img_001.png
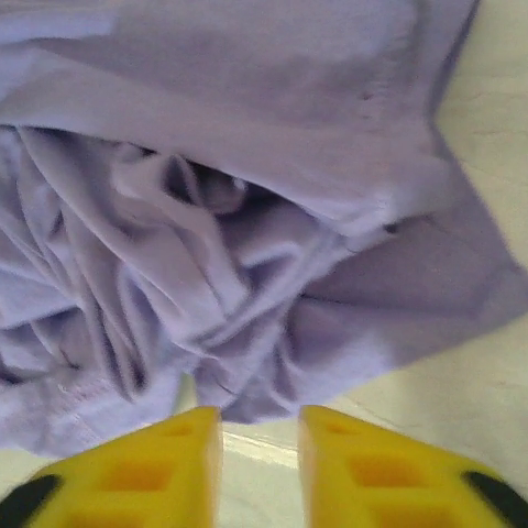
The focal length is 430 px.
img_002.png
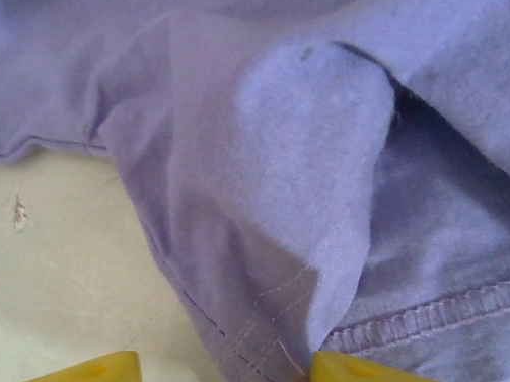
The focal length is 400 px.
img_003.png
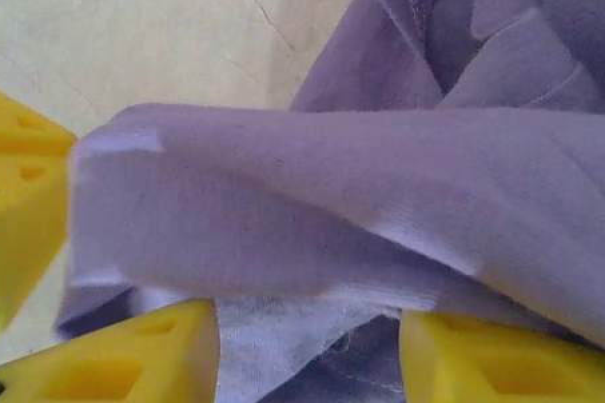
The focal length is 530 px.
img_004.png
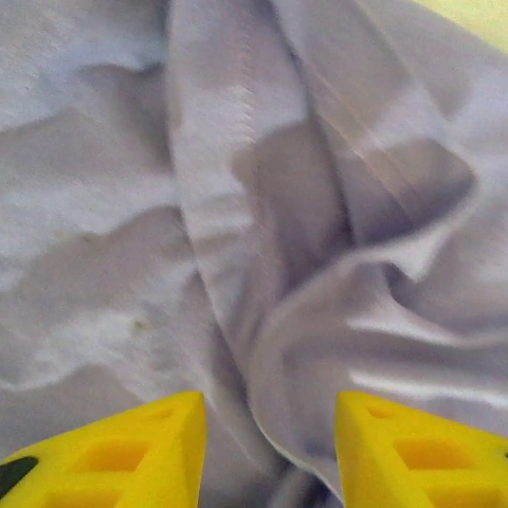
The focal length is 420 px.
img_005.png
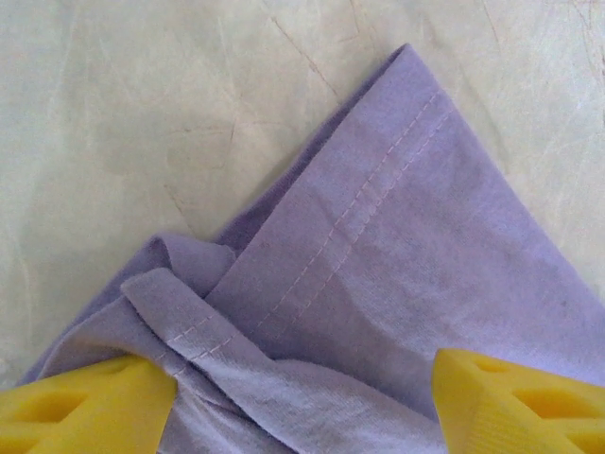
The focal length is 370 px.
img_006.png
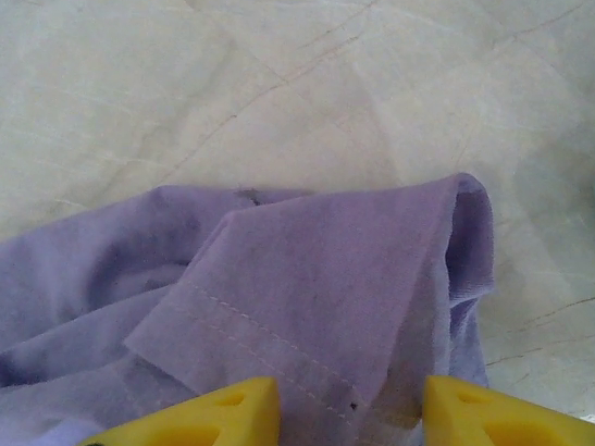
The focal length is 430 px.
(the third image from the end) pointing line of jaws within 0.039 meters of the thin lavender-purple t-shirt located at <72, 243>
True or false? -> False
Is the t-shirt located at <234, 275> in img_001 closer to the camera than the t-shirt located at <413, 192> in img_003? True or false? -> False
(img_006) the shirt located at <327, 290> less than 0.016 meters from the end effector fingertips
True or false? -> False
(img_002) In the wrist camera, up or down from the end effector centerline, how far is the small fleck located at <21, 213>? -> Up 0.019 meters
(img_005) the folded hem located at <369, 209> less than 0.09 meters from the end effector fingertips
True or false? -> True
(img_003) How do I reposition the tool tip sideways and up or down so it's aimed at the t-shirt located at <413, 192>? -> Right 0.014 meters, then up 0.034 meters
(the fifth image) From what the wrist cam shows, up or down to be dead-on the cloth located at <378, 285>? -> Up
